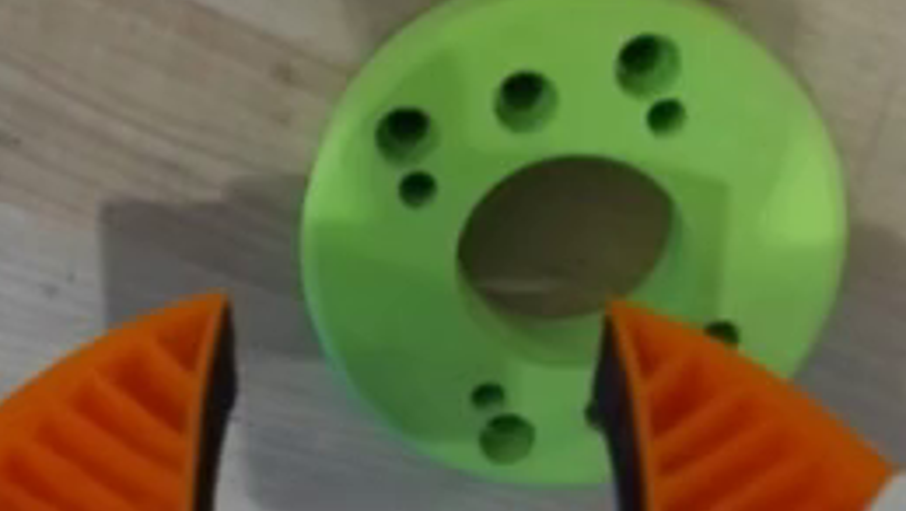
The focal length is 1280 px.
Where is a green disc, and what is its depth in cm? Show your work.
Location: (571, 78)
Endpoints: (330, 351), (794, 85)
Apparent size = √((794 - 330)² + (351 - 85)²) = 535 px
Physical size ≈ 8.7 cm
Depth = focal length · physical size / apparent size = 1280 · 8.7 / 535 = 20.8 cm
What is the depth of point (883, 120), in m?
0.223
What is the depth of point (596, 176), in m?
0.227
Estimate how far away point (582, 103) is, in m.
0.201
